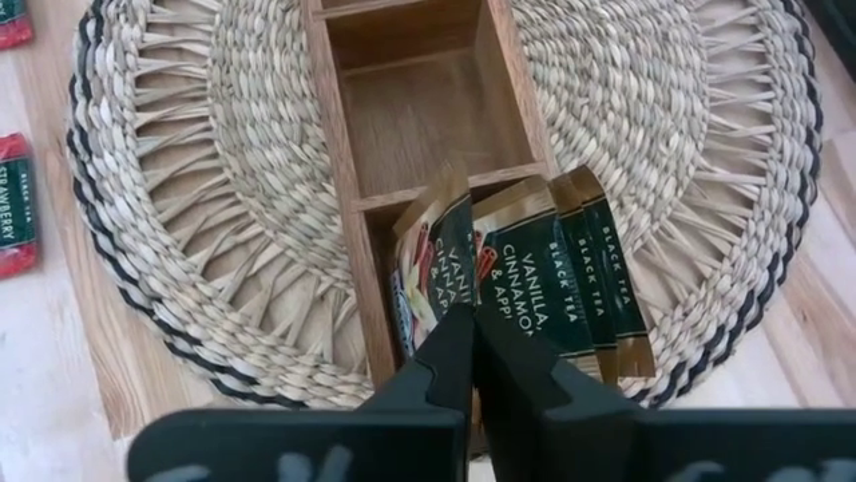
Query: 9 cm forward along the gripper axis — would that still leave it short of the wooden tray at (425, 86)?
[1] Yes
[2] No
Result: 1
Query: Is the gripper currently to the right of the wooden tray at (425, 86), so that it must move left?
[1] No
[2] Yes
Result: 2
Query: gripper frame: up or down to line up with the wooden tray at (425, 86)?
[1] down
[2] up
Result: 2
